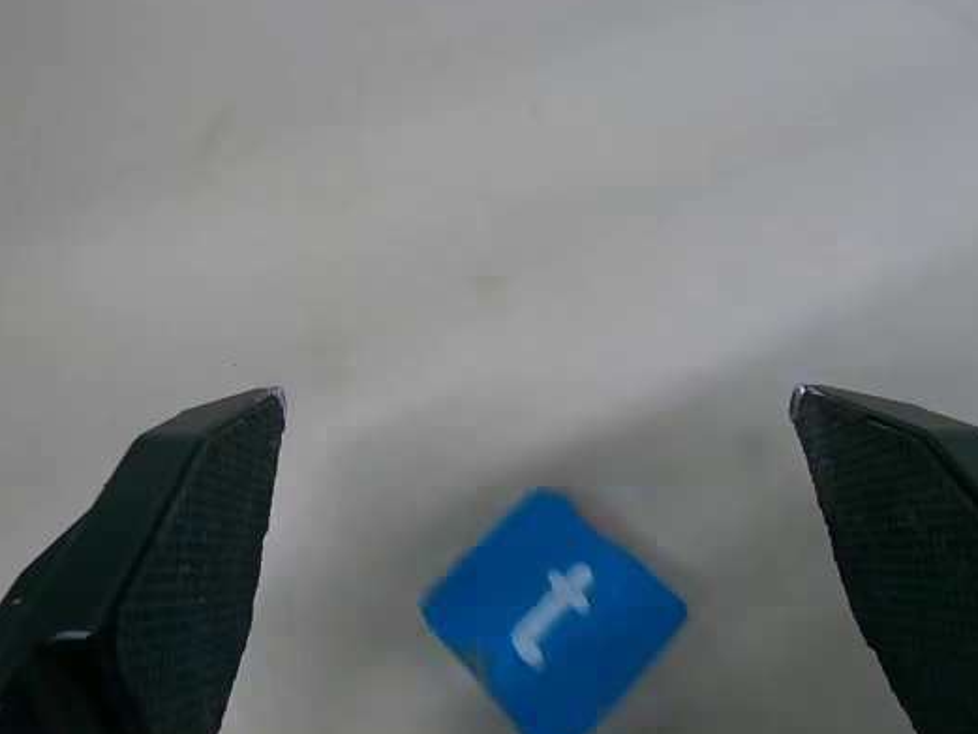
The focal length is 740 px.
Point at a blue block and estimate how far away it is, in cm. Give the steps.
Position in the image: (549, 612)
Edges: (479, 544), (626, 692)
Apparent span = √((626 − 479)² + (692 − 544)²) = 209 px
Real span ≈ 2.9 cm
Distance = focal length × real span / apparent span = 740 × 2.9 / 209 = 10.3 cm
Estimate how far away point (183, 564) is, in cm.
6.7
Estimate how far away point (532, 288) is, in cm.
14.8
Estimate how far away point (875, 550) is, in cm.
8.2
